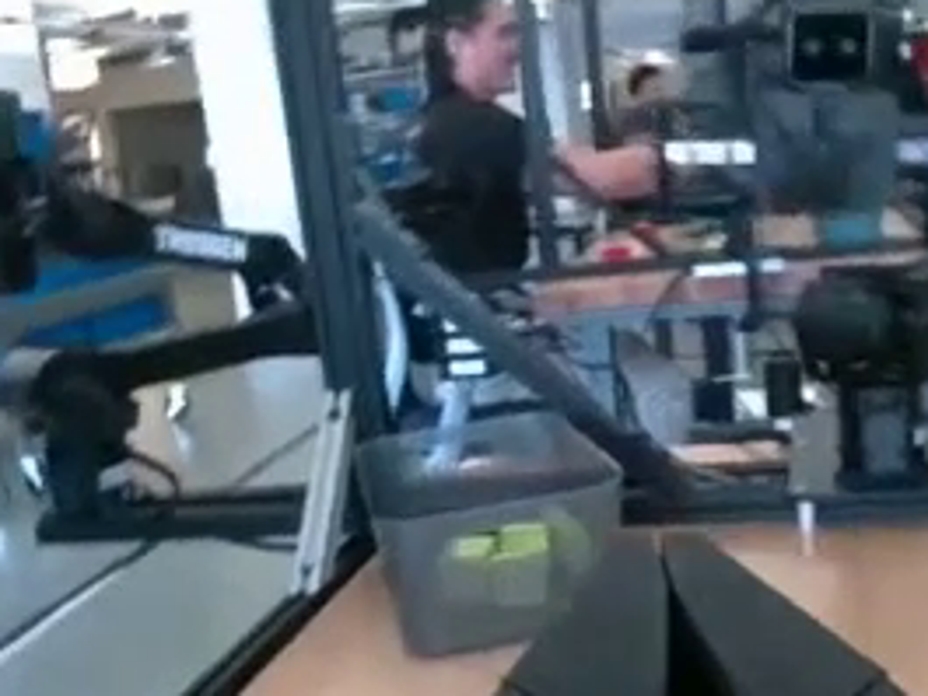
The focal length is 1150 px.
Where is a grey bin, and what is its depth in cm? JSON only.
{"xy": [523, 522], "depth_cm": 61.2}
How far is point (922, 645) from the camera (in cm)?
56.6
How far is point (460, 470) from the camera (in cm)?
76.1
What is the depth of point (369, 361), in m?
0.835
